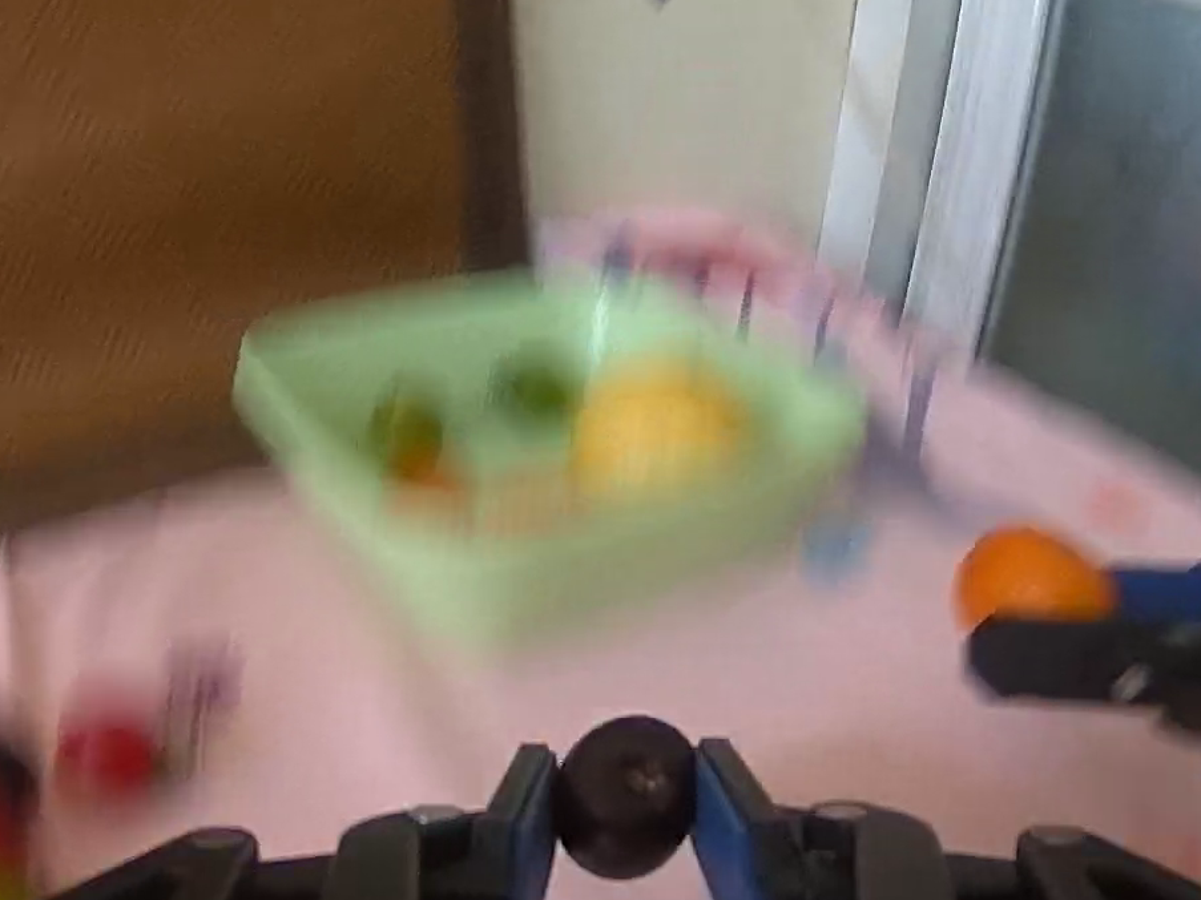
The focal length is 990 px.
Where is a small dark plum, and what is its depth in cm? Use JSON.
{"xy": [627, 798], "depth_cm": 13.4}
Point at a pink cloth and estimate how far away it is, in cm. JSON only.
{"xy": [375, 686], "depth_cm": 26.0}
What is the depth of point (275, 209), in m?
0.395
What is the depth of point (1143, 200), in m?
0.475
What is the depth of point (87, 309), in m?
0.362
